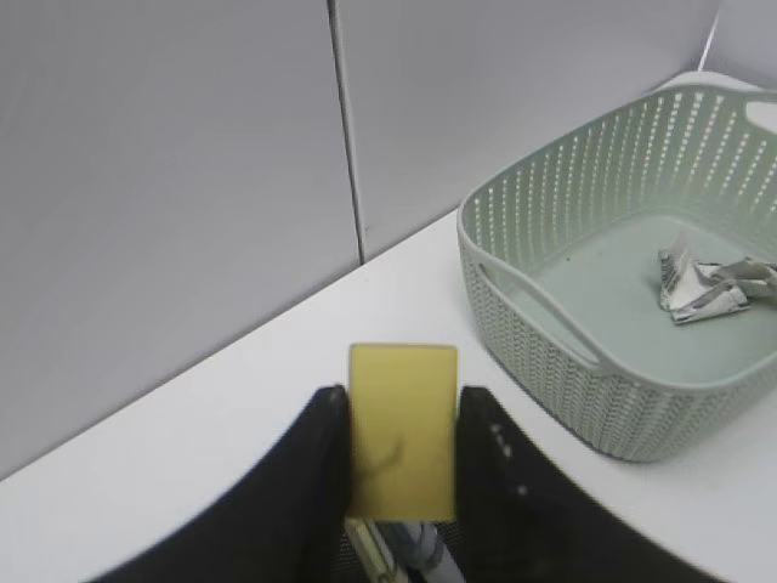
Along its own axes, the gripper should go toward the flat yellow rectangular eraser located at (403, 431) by 0 mm right and 7 mm up.
